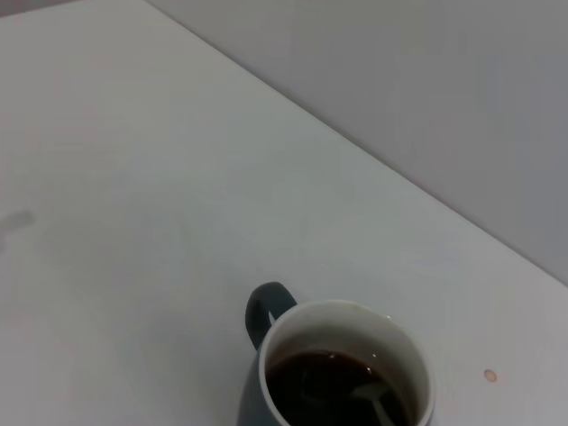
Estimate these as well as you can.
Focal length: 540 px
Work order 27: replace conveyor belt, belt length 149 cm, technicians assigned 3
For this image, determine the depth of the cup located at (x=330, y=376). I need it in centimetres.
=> Approximately 27.8cm.
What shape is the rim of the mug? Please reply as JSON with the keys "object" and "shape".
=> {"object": "mug rim", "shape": "round"}
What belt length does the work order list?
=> 149 cm
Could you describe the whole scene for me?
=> A mug with a dark handle and a pale interior sits near the bottom of the view, holding a dark liquid. It rests on a plain, pale surface that has a small reddish-brown spot off to the right. A plain grey area fills the upper right corner.
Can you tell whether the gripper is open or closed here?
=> No, the gripper's fingers aren't visible in this photo, so I can't tell.
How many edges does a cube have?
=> A cube has twelve edges.
